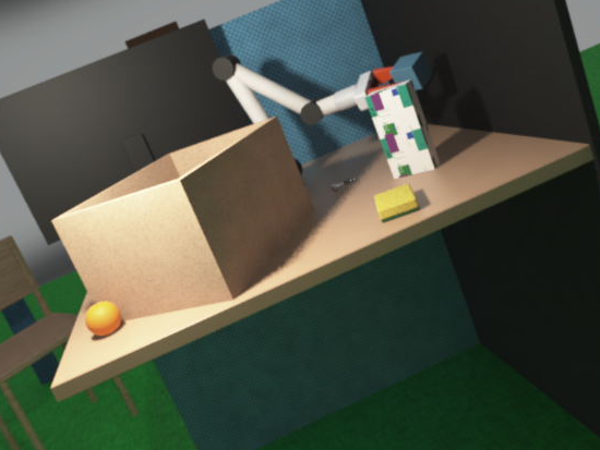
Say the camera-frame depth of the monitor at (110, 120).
It's 165 centimeters away.
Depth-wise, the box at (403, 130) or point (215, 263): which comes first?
The nearer one is point (215, 263).
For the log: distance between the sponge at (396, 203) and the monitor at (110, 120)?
Best guess: 87 centimeters.
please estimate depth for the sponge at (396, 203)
Close to 114 centimeters.
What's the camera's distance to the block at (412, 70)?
141 centimeters.
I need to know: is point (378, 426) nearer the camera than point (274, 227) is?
nope
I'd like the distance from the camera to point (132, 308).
Looks like 116 centimeters.
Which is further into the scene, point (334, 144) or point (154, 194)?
Point (334, 144) is the more distant one.
